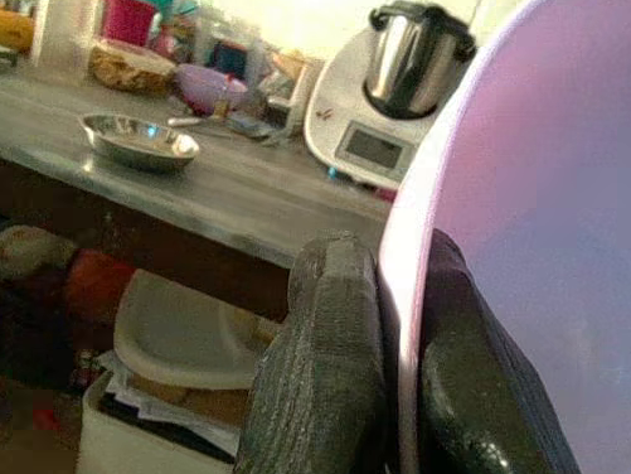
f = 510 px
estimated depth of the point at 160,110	88.6 cm
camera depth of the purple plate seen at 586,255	12.8 cm
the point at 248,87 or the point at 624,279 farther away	The point at 248,87
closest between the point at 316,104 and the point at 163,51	The point at 316,104
